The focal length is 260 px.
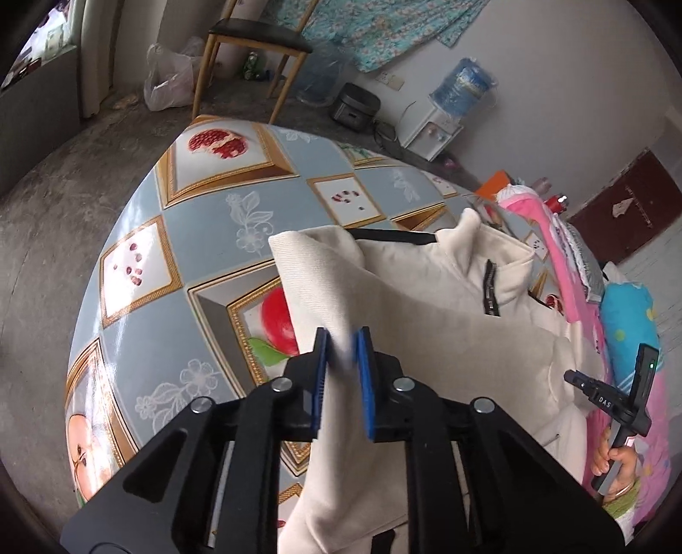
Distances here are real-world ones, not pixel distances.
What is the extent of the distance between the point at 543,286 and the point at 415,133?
4.612ft

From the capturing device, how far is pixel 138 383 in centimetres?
10.6

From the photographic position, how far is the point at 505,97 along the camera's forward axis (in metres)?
1.27

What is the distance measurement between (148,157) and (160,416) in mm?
940

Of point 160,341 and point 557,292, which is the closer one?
point 160,341

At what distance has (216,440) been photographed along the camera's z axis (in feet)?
0.20

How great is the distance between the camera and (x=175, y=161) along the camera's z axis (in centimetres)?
19.2

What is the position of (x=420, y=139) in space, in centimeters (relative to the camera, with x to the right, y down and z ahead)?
(50.7, -85.7, 150.0)

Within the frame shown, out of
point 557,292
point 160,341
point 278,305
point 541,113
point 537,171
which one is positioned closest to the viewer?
point 160,341

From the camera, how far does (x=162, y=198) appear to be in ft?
0.56

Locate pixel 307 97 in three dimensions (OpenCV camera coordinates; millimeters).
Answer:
(-203, -1008, 1269)

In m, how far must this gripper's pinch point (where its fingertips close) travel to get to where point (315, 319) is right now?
0.02

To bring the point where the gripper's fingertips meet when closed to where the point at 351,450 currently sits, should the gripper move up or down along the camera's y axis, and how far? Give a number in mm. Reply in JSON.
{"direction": "down", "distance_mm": 65}

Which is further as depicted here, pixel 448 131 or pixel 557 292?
pixel 448 131

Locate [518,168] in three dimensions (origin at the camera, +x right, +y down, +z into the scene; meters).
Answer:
(1.535, -0.901, 1.780)

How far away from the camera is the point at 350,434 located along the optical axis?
0.12 m

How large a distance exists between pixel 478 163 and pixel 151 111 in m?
2.21

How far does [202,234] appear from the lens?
0.17 meters

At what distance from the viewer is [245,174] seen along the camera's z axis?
0.21 meters

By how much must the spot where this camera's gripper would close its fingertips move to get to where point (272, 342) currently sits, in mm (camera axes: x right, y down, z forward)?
(-45, 11, 28)

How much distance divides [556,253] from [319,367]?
0.67m

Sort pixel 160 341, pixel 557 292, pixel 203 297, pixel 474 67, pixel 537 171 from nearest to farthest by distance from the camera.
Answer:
pixel 160 341, pixel 203 297, pixel 557 292, pixel 474 67, pixel 537 171

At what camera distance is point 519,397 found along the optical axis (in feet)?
0.75

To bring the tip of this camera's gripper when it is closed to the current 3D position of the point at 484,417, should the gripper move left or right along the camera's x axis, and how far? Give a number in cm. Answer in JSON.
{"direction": "right", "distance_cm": 4.4}

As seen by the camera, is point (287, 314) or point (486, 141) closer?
point (287, 314)

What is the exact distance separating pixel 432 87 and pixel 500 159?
87.1 centimetres

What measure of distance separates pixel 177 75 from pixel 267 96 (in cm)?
56.0
